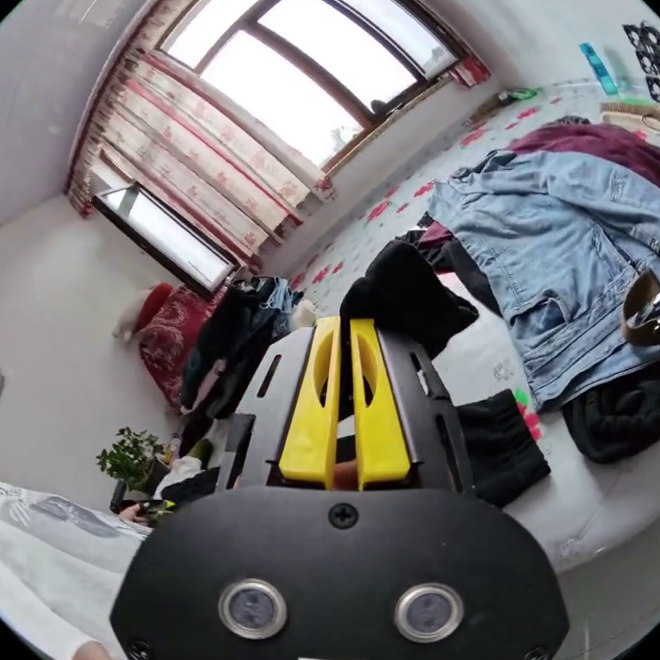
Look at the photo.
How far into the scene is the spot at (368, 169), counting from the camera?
154.1 centimetres.
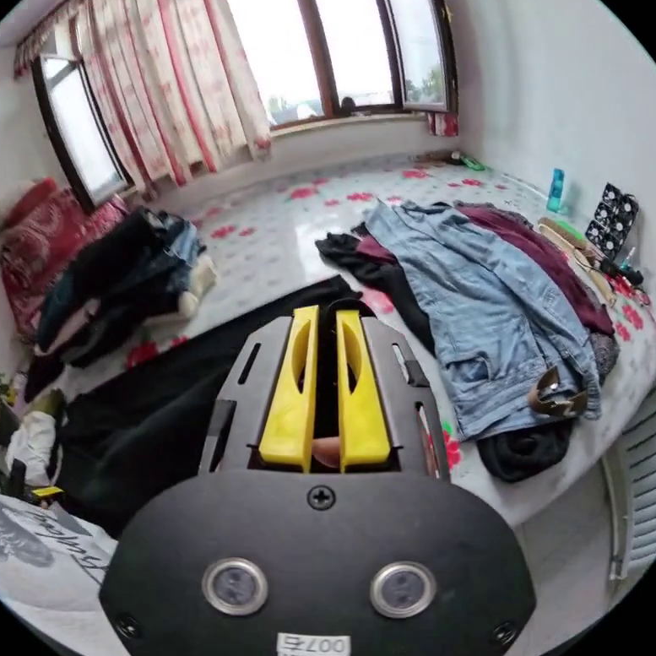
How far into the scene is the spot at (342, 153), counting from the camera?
143.8 centimetres.
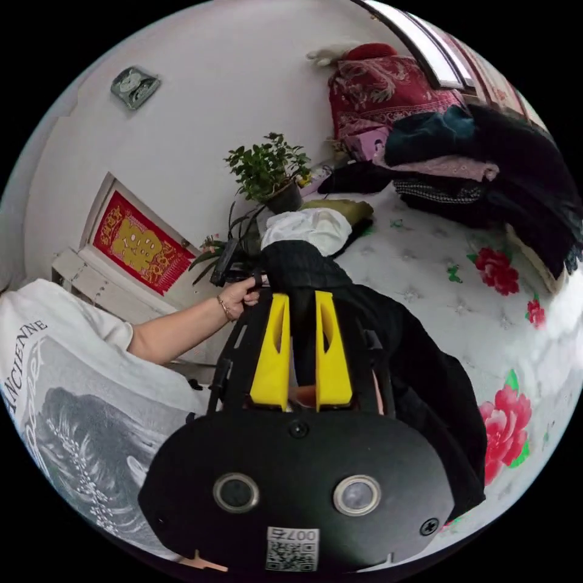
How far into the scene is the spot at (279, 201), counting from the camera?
65.0 centimetres.
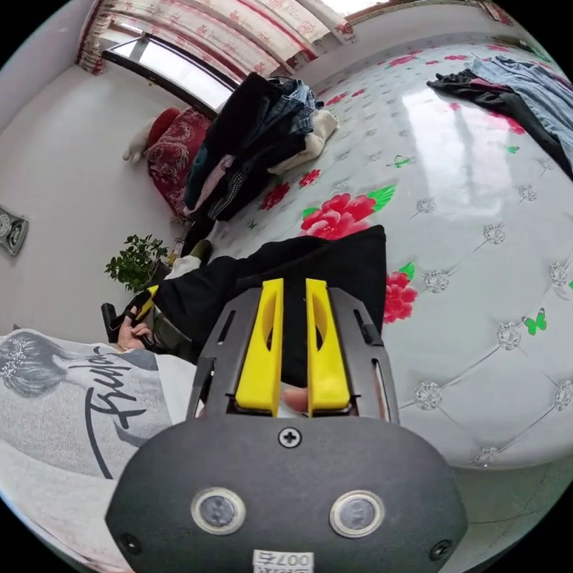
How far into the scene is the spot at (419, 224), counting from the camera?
26.1 centimetres.
